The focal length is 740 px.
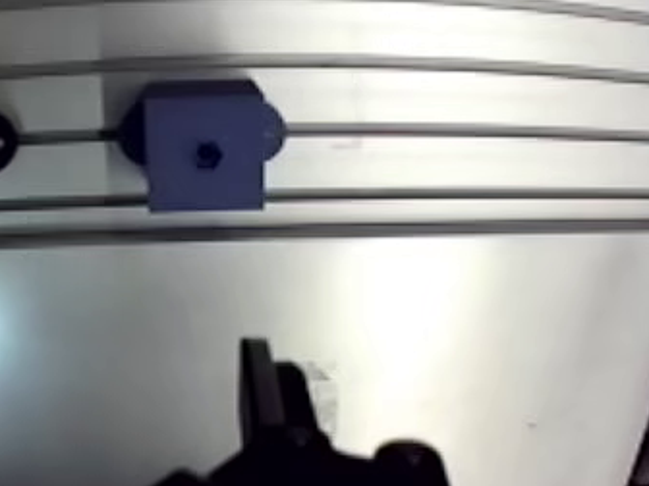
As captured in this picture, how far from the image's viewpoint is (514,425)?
2.152 feet

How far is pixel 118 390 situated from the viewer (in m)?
0.569

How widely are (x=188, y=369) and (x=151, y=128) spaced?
0.215 m

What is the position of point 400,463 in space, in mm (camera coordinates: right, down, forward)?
(13, 36, 118)

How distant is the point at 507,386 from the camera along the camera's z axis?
0.638 metres

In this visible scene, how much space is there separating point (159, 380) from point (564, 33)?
1.391 ft

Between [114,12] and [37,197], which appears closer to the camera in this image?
[114,12]

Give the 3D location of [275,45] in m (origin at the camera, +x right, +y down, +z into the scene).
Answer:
(-0.032, -0.139, 0.508)

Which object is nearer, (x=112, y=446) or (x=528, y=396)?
(x=112, y=446)

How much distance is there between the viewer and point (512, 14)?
0.532 meters

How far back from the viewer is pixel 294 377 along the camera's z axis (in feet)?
0.500

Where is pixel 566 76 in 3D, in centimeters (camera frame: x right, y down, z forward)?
(19.8, -13.3, 56.3)

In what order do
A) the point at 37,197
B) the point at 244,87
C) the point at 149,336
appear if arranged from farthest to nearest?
the point at 149,336 → the point at 37,197 → the point at 244,87

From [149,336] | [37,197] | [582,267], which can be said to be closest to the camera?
[37,197]

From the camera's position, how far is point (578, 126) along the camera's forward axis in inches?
22.66

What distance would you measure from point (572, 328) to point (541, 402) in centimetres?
7.5

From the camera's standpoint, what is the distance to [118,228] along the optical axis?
1.758ft

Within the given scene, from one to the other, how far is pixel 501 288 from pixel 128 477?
0.354m

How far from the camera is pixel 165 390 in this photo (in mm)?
577

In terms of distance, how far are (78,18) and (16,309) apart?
22.6 centimetres

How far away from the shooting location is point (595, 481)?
0.706 meters

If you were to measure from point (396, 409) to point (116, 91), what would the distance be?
1.154 ft

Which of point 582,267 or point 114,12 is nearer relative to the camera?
point 114,12
